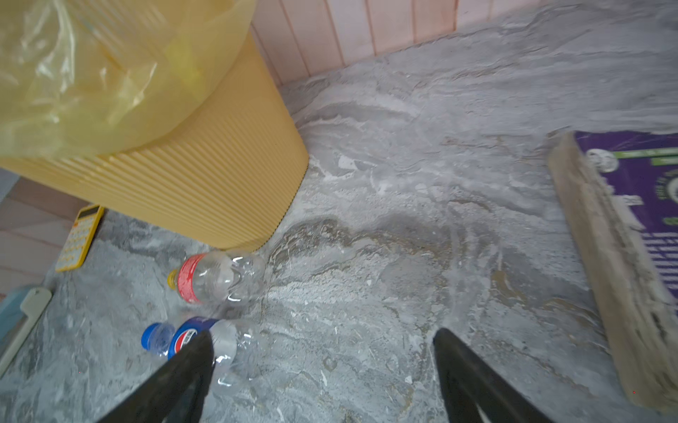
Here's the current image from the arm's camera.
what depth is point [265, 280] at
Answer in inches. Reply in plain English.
12.2 in or so.
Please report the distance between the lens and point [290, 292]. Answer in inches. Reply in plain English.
It's 11.3 in away.
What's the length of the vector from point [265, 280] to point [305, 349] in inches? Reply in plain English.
Around 3.8 in.
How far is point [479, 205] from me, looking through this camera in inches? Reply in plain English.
Looks like 9.9 in.
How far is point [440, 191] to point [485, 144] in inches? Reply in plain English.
Roughly 3.0 in in a straight line.
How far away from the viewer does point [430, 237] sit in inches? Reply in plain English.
About 10.0 in.
